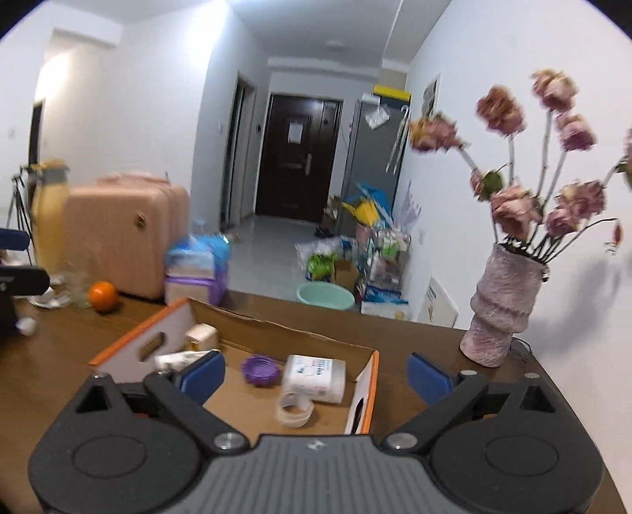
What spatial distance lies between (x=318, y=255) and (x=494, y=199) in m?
2.351

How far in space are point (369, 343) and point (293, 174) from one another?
4384 millimetres

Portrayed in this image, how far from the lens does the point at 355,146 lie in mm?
2716

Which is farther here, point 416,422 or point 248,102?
point 248,102

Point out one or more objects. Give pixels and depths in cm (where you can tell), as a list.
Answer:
- clear tape roll (294, 409)
- cardboard box (300, 339): 43.7 cm
- table (415, 336): 60.5 cm
- white wipes pack (316, 377): 38.4 cm
- purple lid (260, 369): 41.1 cm

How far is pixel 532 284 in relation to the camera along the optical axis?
43.0cm

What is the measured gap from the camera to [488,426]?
5.5cm

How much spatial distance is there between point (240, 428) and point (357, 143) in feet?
9.545

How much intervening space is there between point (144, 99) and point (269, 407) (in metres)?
3.191

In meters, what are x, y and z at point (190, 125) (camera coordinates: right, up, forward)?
(-1.193, 1.496, 2.271)

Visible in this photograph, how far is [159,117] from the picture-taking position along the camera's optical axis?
2.226 metres

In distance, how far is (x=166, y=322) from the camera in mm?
414

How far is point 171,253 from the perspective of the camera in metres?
0.525

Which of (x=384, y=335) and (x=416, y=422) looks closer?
(x=416, y=422)

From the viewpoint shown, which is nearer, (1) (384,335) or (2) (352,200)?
(1) (384,335)

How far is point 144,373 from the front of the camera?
0.354m

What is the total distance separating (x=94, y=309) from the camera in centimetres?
47.6

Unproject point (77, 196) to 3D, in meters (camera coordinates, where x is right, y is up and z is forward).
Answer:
(-0.522, 0.192, 0.455)
